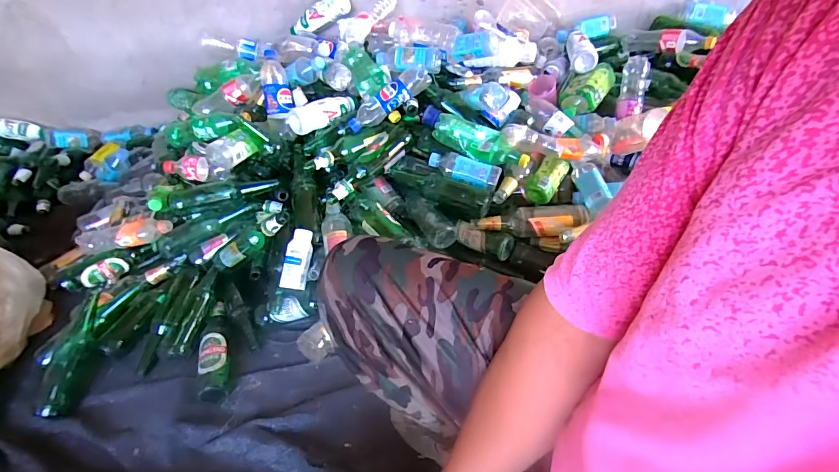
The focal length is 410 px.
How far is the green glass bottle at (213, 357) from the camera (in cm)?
92.9
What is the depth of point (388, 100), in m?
0.994
